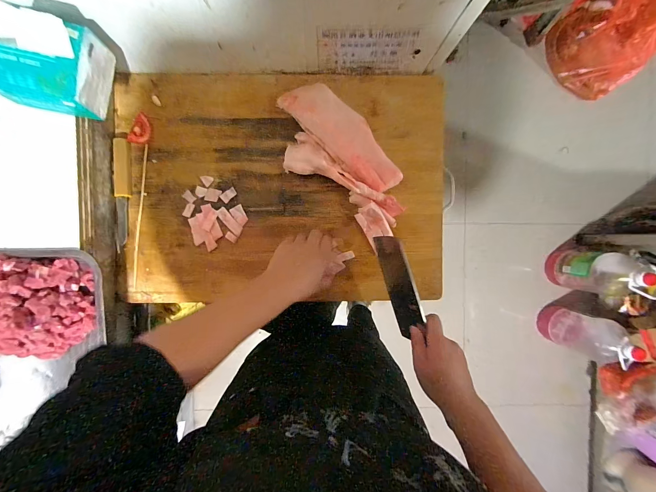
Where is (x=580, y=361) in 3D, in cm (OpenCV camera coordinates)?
(107.4, 49.3, 122.5)

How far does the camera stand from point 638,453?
1.036 meters

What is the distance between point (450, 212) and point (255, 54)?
0.992m

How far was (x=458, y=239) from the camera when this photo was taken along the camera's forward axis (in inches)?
48.12

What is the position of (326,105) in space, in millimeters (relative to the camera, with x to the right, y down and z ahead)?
(-2, -221, 453)

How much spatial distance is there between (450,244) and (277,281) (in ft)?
3.202

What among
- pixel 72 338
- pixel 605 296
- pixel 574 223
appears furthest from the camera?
pixel 574 223

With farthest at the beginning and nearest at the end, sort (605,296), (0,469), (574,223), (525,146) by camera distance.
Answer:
(525,146), (574,223), (605,296), (0,469)

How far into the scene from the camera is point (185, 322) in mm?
327

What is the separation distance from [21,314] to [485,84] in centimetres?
170.1

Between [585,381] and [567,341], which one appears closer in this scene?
[567,341]

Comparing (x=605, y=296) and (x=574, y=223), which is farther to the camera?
(x=574, y=223)

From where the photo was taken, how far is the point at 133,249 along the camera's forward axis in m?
0.493

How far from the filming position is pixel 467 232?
1.237 metres

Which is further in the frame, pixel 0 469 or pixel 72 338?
pixel 72 338

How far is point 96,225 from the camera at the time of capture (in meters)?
0.440

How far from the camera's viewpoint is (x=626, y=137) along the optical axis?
128.0 centimetres

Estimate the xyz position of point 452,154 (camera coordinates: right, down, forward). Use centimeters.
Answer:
(55.1, -40.5, 127.8)

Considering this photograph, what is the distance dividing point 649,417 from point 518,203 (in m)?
0.867

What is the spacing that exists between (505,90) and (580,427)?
4.957ft

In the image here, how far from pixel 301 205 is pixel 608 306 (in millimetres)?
1276

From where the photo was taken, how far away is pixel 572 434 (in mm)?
1242

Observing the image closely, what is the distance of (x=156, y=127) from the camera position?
484 millimetres
